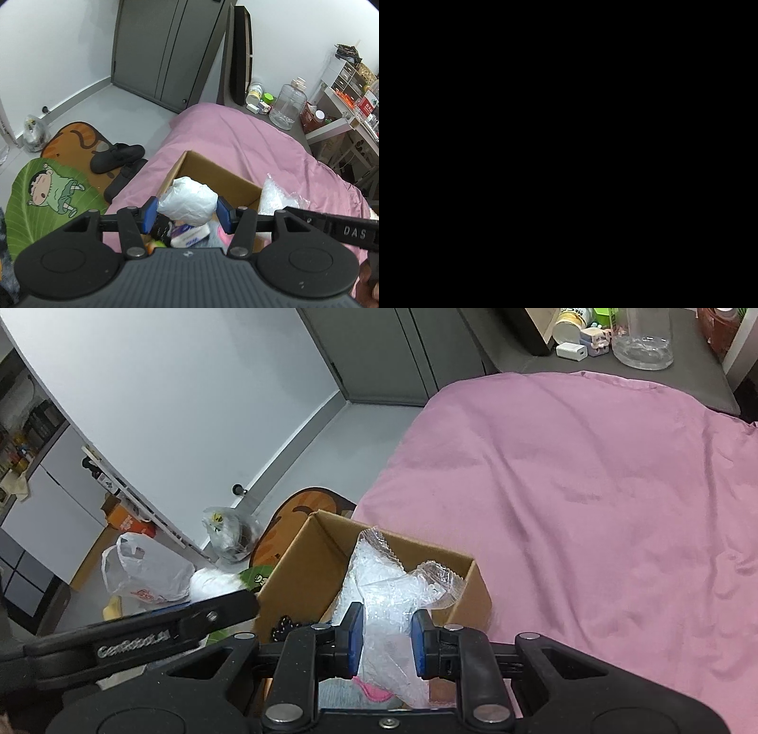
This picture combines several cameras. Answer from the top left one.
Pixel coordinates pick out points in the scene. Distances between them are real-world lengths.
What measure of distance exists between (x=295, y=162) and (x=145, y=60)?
1096 millimetres

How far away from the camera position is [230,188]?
0.919 feet

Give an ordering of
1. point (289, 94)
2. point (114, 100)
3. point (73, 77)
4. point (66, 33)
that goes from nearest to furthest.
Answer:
point (289, 94) < point (66, 33) < point (73, 77) < point (114, 100)

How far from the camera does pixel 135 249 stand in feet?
0.199

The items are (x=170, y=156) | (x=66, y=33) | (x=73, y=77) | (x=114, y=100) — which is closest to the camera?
(x=170, y=156)

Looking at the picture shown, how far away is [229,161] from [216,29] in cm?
80.5

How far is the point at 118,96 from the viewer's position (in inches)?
46.81

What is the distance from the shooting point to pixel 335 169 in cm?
84.6

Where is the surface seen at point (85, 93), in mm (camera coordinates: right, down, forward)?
(-733, -463, 1052)

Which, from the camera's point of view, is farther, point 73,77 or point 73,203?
point 73,77

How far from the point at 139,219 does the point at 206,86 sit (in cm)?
105.6

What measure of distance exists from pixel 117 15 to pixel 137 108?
0.735 m

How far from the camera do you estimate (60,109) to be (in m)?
0.887

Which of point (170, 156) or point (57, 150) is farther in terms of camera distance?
point (57, 150)

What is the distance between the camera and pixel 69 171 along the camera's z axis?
717 millimetres

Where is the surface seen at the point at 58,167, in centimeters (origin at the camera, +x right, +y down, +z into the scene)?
(-64.6, 4.5, 70.7)

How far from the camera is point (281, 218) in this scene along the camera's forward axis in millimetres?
83

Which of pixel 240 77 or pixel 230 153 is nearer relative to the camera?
pixel 230 153

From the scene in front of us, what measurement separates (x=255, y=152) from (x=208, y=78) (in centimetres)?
72.8

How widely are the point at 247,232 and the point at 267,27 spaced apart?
3.252ft

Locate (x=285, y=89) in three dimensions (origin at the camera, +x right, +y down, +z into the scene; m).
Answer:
(0.375, -0.263, 0.568)

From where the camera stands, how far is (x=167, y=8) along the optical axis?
2.484 ft

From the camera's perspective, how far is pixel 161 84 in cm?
114.0
